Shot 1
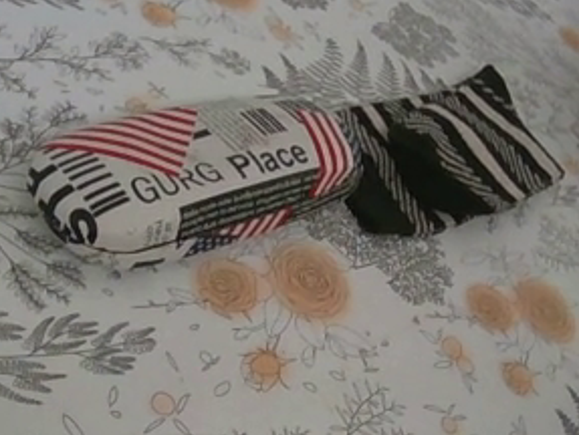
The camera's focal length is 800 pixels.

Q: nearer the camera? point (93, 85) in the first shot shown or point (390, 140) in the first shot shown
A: Point (93, 85) in the first shot shown
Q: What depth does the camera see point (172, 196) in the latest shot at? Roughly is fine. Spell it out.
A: Twelve inches
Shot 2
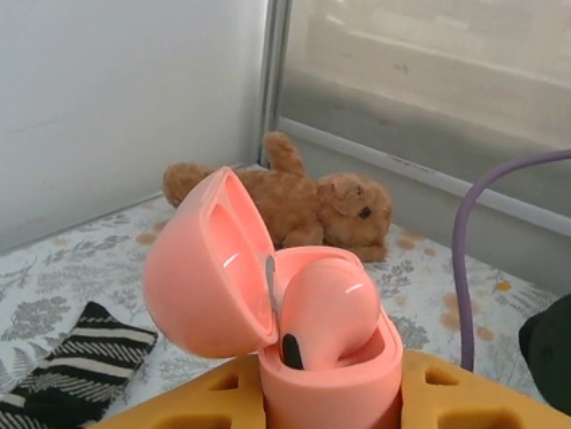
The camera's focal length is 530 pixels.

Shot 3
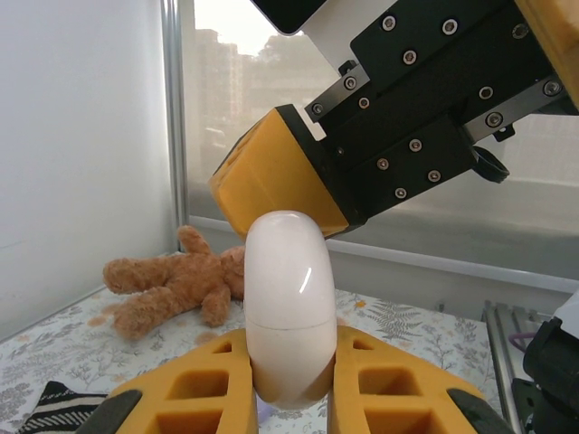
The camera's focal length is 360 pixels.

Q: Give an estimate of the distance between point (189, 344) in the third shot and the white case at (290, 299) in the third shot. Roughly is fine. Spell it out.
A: Twenty-one inches
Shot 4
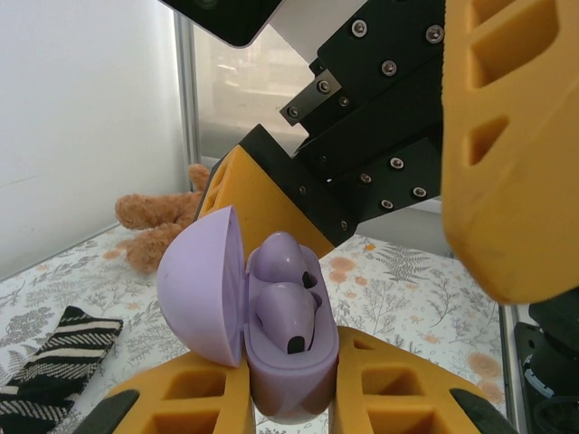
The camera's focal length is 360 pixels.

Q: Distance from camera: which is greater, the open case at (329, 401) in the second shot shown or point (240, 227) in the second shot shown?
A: Point (240, 227) in the second shot shown
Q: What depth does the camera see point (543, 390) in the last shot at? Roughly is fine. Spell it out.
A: Sixteen inches
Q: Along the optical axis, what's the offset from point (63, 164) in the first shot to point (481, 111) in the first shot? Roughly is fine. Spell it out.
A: Eight inches
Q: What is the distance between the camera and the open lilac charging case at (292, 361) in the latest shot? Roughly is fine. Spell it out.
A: Three inches
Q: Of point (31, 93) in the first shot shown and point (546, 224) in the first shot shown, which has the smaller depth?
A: Point (31, 93) in the first shot shown
